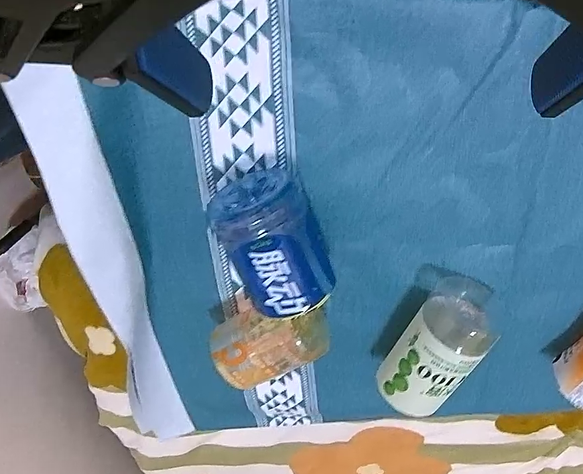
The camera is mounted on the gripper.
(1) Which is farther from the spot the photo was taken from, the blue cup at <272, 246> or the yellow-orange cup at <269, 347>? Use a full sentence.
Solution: Ranking the blue cup at <272, 246> and the yellow-orange cup at <269, 347> by depth, the farther comes out as the yellow-orange cup.
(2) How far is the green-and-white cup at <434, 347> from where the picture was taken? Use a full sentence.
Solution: The green-and-white cup at <434, 347> has a depth from the camera of 34.0 centimeters.
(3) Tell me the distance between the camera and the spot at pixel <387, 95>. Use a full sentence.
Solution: The spot at pixel <387, 95> lies at roughly 30.2 centimeters from the camera.
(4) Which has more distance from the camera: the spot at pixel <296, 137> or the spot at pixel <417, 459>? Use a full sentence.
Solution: Checking the spot at pixel <417, 459> against the spot at pixel <296, 137>, the farther from the camera turns out to be the spot at pixel <417, 459>.
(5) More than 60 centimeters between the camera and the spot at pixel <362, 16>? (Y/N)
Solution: N.
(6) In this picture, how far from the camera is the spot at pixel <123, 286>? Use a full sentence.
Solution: In this image, the depth of the spot at pixel <123, 286> is roughly 35.9 centimeters.
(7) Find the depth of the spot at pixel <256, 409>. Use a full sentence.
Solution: The spot at pixel <256, 409> sits 49.0 centimeters from the camera.
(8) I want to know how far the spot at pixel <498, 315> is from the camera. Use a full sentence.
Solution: The photo places the spot at pixel <498, 315> at a depth of 38.5 centimeters.
